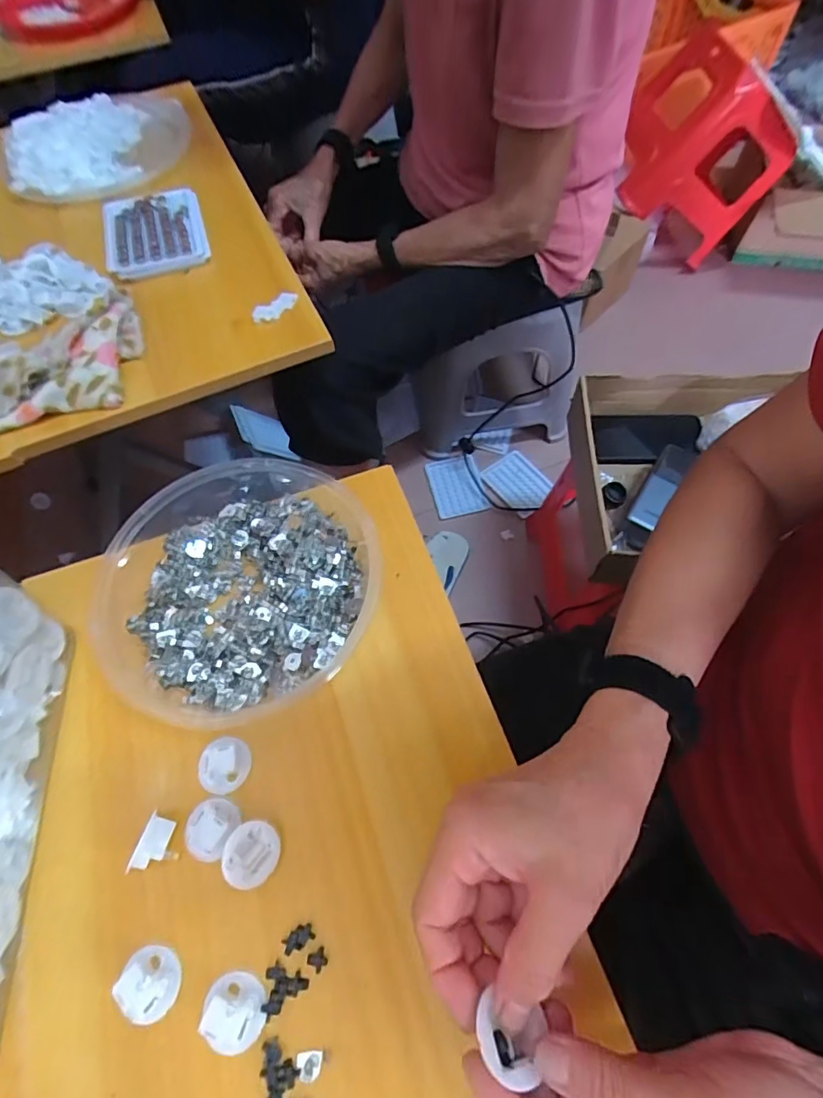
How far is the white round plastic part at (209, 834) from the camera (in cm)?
30.0
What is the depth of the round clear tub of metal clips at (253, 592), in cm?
35.8
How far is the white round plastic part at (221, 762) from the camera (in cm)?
31.7
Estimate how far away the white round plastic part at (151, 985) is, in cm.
27.1
